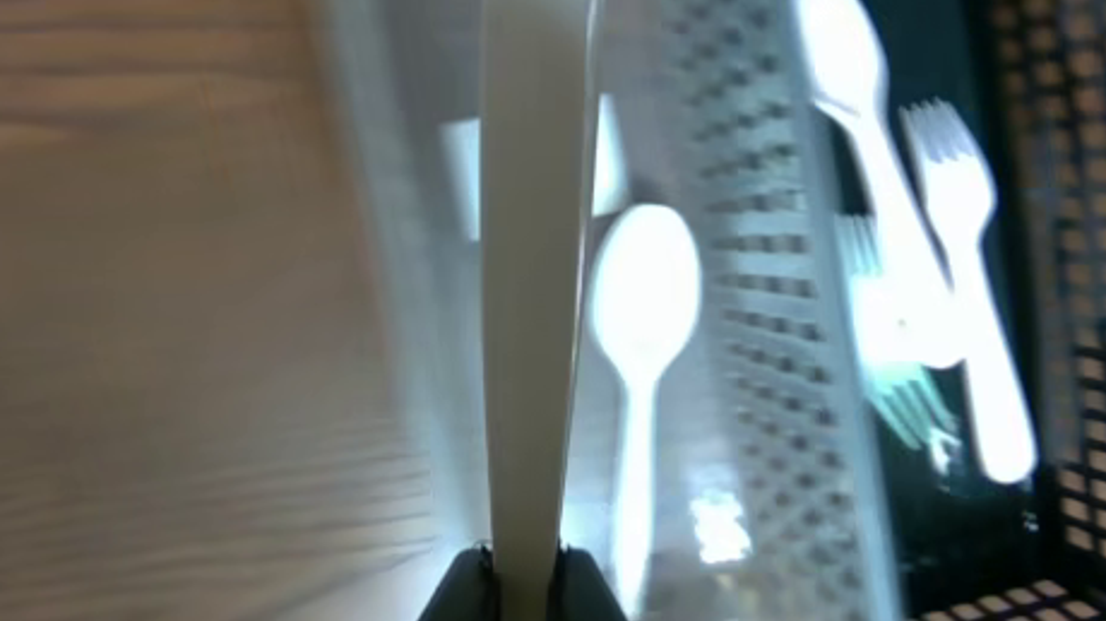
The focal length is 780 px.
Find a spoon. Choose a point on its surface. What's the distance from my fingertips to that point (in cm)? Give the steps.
Where the fingertips would meet: pixel (506, 590), depth ≈ 9.5 cm
Spoon: pixel (643, 302), depth ≈ 30.4 cm
Forward = object depth - fingertip depth = 30.4 - 9.5 = 20.9 cm
Right of the fingertips ≈ 5.1 cm
Down from the fingertips ≈ -3.8 cm
Distance = √(forward² + right² + down²) = √(20.9² + 5.1² + (-3.8)²) = 21.8 cm
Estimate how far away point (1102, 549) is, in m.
0.302
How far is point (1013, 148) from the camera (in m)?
0.298
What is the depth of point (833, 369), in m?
0.231
